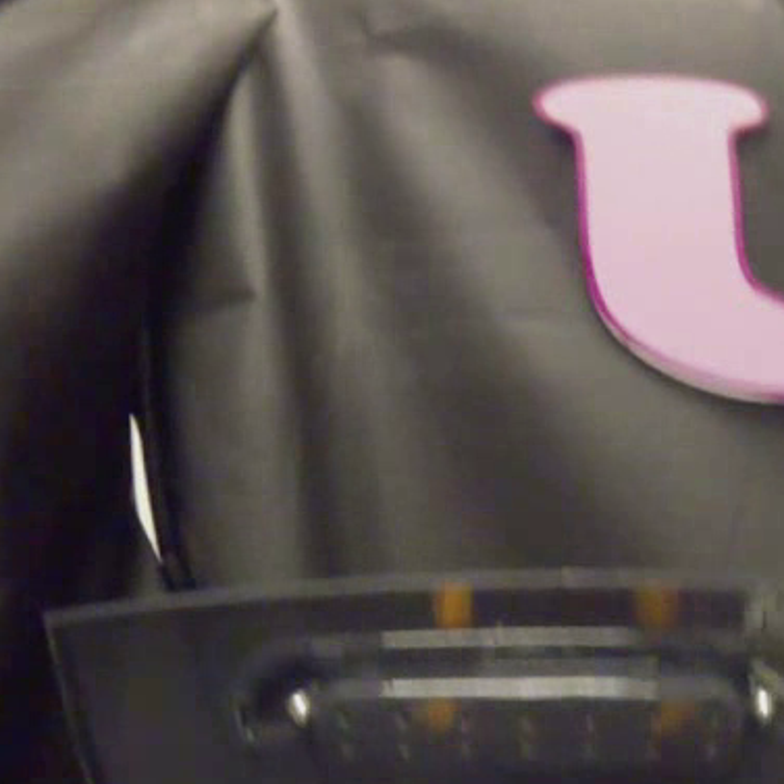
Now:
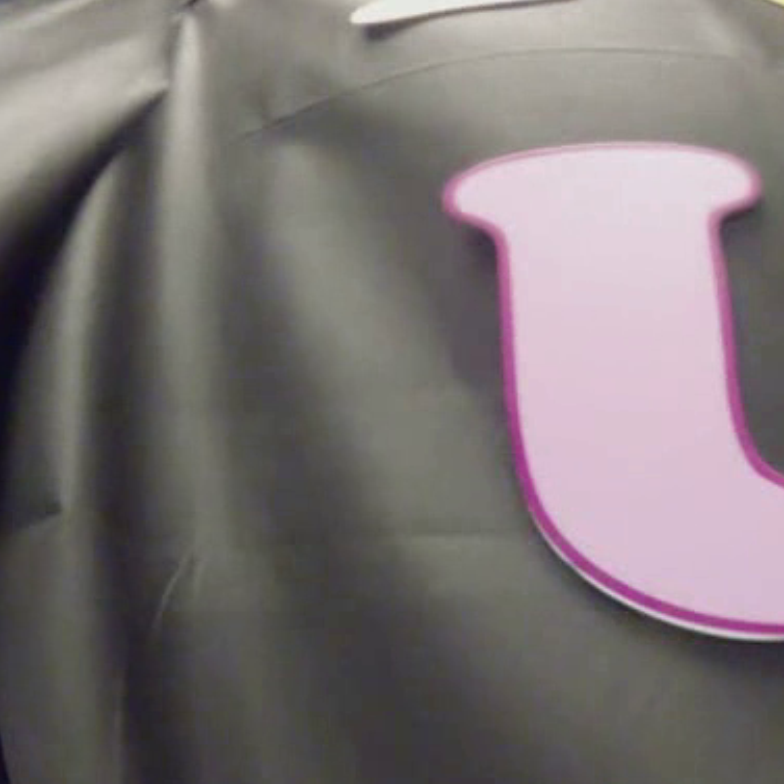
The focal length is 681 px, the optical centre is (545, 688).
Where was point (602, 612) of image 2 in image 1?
[645, 375]
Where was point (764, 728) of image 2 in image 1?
[755, 459]
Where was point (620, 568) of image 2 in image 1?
[656, 342]
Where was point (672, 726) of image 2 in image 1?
[692, 453]
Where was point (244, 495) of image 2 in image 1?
[388, 294]
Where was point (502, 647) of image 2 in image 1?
[577, 395]
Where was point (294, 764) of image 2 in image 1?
[420, 478]
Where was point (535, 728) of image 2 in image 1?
[598, 450]
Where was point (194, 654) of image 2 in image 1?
[345, 402]
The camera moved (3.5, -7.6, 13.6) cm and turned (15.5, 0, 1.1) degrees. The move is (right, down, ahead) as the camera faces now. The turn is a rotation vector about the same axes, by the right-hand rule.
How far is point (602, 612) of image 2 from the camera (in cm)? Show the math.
In image 1: (645, 375)
Lens distortion: too large to triangulate
Depth by eye: about 28.1 cm
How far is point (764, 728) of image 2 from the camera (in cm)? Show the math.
In image 1: (755, 459)
Lens distortion: too large to triangulate
Depth by eye: about 28.5 cm
